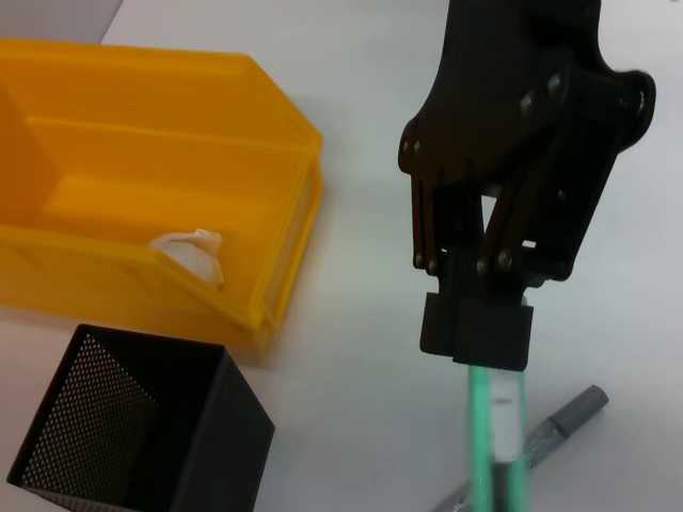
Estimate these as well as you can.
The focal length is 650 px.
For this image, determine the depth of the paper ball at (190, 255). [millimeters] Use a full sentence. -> The depth of the paper ball at (190, 255) is 395 mm.
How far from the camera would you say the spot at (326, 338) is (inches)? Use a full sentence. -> The distance from the camera to the spot at (326, 338) is 15.6 in.
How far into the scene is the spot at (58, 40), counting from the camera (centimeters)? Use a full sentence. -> The spot at (58, 40) appears at a camera distance of 53.8 cm.
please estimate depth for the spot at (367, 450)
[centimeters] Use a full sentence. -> Relative to the camera, the spot at (367, 450) sits at a depth of 35.7 cm.
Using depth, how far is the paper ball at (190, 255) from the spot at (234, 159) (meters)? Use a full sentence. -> In the real scene, the paper ball at (190, 255) and the spot at (234, 159) are separated by 0.074 m, point to point.
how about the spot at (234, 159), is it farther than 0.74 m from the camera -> Nope
